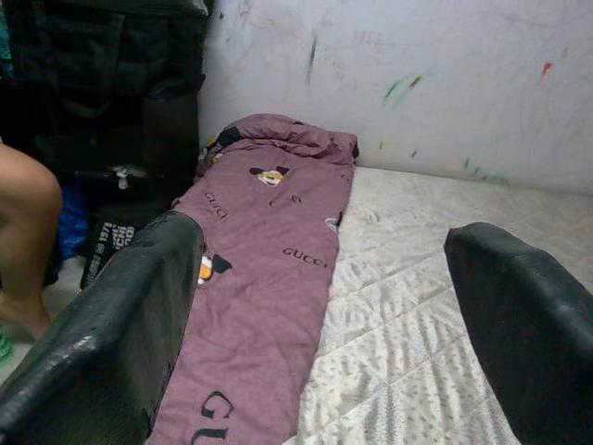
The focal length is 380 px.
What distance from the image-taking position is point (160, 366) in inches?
2.98

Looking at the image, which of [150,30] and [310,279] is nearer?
[310,279]

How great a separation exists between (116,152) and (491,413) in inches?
40.79

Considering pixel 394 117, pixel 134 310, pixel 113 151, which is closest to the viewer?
pixel 134 310

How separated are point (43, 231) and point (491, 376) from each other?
36.27 inches

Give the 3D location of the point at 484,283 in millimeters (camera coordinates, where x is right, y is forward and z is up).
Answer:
(42, 84, -14)

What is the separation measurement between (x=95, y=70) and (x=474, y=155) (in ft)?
3.753

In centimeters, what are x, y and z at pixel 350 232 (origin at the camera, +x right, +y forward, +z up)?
(13.3, 91.9, -3.4)

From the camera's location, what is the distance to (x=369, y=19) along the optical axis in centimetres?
114.5

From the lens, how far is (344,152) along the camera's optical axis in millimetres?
1204

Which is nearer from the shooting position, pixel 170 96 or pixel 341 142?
pixel 170 96

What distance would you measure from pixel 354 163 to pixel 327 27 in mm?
444

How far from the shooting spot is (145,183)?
1.106m

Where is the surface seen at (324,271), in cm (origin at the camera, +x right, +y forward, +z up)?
(5.7, 74.7, -10.4)

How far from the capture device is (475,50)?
3.741 feet

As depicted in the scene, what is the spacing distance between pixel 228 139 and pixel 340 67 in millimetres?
433

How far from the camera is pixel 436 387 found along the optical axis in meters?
0.547

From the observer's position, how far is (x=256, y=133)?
1.264 meters

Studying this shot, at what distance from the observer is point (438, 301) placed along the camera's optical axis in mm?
718

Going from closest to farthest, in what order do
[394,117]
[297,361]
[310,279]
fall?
[297,361], [310,279], [394,117]

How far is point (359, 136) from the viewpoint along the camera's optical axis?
4.263 feet

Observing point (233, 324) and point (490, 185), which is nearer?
point (233, 324)

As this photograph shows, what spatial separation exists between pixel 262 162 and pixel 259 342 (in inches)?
27.93
